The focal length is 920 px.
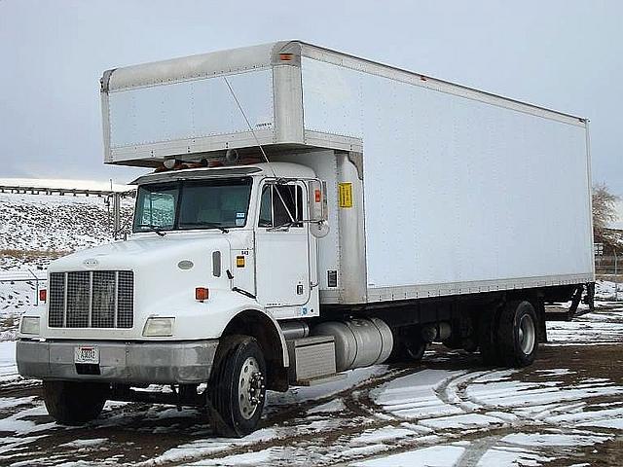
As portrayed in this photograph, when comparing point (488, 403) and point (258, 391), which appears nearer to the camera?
point (258, 391)

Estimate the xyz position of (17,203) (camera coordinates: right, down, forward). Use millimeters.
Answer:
(-19880, -2004, 62031)

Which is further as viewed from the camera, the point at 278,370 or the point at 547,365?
the point at 547,365

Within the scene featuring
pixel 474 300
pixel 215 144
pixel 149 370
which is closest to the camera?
pixel 149 370

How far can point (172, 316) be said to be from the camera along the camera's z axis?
9172mm

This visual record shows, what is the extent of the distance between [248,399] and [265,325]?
916 millimetres

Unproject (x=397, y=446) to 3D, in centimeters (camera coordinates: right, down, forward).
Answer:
(84, 208, 899)

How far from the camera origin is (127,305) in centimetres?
933

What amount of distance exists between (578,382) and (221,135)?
21.0ft

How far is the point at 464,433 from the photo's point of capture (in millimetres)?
9609

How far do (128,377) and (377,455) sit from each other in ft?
8.53

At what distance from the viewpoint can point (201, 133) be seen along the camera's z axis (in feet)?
36.3

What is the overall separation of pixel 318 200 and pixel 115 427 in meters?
3.54

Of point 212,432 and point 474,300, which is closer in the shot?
point 212,432

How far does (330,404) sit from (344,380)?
230 centimetres

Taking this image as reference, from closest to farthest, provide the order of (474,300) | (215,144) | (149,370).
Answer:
(149,370) < (215,144) < (474,300)

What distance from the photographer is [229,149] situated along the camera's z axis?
35.9 feet

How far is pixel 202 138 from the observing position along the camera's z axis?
36.3ft

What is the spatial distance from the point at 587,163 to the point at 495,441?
10.1m

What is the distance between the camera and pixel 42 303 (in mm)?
10148

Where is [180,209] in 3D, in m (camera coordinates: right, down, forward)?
(-1.54, -0.28, 10.81)

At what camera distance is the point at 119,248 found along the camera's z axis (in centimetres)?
1013

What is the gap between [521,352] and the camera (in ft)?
50.8
